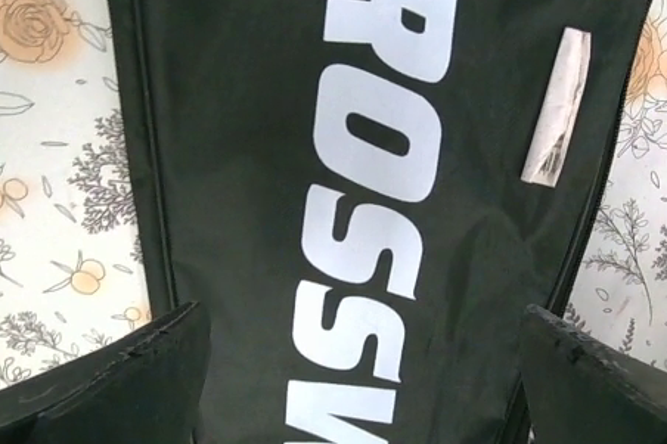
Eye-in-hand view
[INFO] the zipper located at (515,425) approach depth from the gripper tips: 3 cm
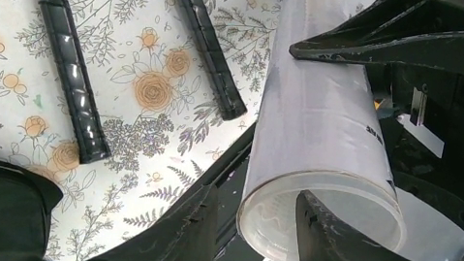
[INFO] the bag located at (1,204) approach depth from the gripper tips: 9 cm
